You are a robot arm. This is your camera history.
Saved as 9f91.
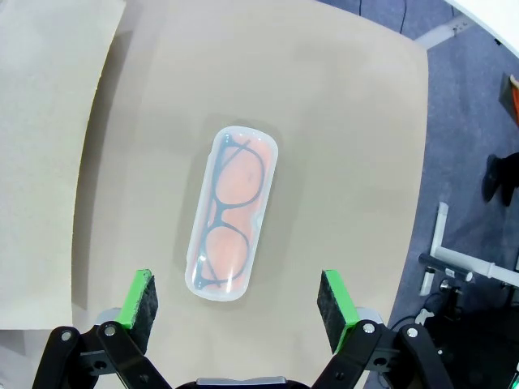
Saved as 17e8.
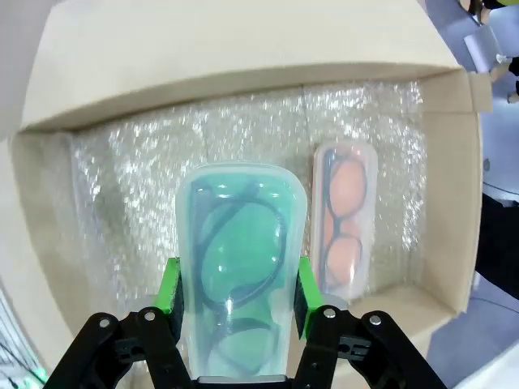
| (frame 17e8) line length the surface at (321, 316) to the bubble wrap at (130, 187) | 0.210m |
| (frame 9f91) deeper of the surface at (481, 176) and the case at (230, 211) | the surface at (481, 176) |
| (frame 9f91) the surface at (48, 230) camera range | 0.218m |
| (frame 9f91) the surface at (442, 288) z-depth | 1.347m |
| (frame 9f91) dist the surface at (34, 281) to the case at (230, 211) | 0.207m |
